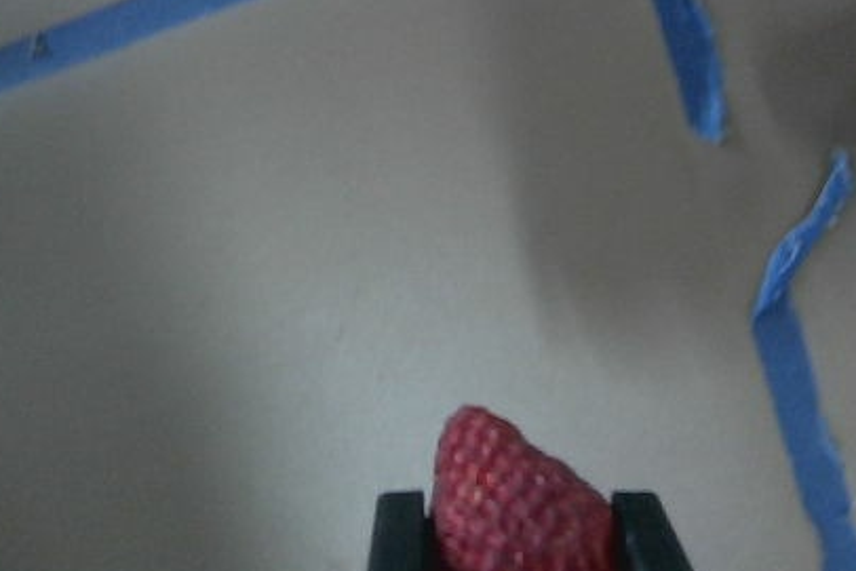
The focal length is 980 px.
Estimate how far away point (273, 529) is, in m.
0.227
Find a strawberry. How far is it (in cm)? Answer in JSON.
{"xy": [519, 538], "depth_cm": 14.1}
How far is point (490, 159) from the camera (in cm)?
20.8
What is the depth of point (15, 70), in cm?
22.5
